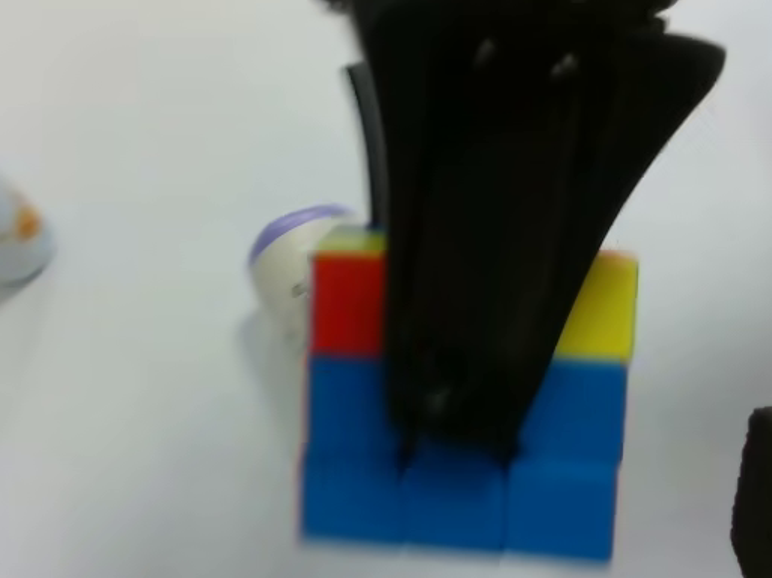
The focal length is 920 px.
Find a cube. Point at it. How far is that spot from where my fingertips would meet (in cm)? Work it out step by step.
Where the fingertips would meet: at (363, 489), depth ≈ 12.0 cm
Cube: at (560, 511), depth ≈ 16.1 cm
Forward = object depth - fingertip depth = 16.1 - 12.0 = 4.1 cm
Right of the fingertips ≈ 3.5 cm
Down from the fingertips ≈ 1.3 cm
Straight-line distance = sqrt(forward^2 + right^2 + down^2) = sqrt(4.1^2 + 3.5^2 + 1.3^2) = 5.5 cm
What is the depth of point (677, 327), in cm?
42.9
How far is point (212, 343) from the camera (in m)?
0.473
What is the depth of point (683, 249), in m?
0.443
